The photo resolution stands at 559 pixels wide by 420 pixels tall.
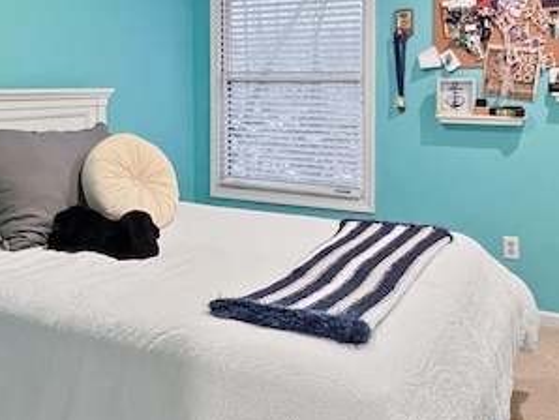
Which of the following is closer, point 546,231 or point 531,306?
point 531,306

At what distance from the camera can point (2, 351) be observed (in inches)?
74.6

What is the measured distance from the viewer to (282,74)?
4452 millimetres

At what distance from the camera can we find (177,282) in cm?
203

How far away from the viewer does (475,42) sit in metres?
3.83

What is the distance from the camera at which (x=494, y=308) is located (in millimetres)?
2311

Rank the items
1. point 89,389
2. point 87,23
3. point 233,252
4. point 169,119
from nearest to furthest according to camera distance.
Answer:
point 89,389
point 233,252
point 87,23
point 169,119

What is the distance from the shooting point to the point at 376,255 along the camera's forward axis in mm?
2248

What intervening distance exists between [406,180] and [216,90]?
1.37 metres

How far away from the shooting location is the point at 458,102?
12.8 feet

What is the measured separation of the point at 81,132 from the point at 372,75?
185cm

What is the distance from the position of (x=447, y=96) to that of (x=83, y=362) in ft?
9.11

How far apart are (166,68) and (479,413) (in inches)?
125

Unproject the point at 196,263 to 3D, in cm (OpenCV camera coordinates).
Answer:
(-27, 17, 227)

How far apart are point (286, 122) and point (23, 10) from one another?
1.77 m

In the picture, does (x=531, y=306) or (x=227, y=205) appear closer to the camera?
(x=531, y=306)

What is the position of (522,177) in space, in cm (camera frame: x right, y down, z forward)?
(127, -17, 382)

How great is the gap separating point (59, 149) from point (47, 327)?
1.09 meters

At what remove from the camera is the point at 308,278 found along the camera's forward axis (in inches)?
79.3

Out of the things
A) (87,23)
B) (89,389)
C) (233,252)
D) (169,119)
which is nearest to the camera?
(89,389)

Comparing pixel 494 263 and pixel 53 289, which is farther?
pixel 494 263

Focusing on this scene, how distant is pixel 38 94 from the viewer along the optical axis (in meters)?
3.22

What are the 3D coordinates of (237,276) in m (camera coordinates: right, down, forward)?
(-0.13, 0.20, 2.11)
